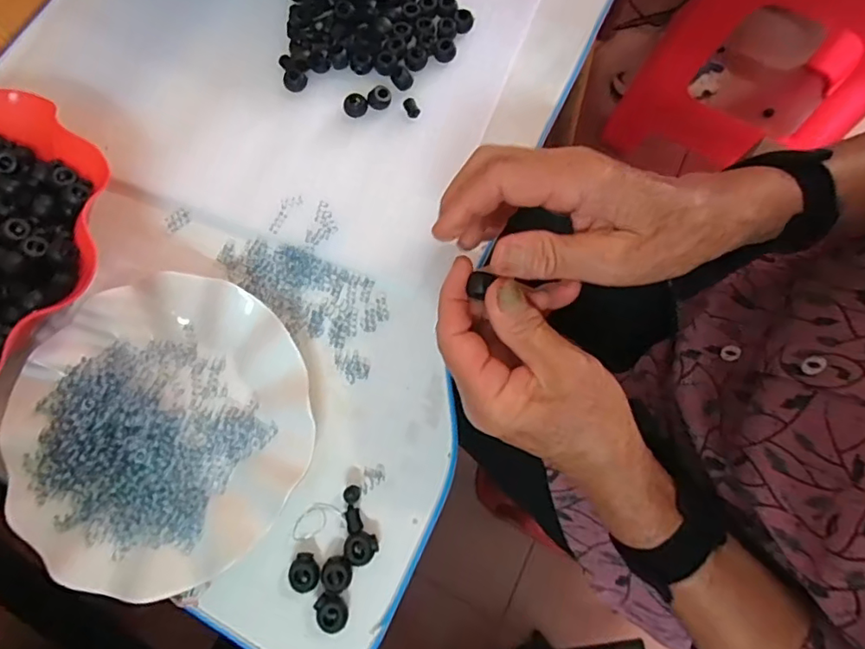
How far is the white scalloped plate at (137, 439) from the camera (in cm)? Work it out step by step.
Edge pixels: (159, 272), (159, 602)
Real size ≈ 20.5 cm
Size in the image = 602 − 272 = 330 px
Focal length ≈ 550 px
Distance = focal length × real size / size in the image = 550 × 20.5 / 330 = 34.2 cm
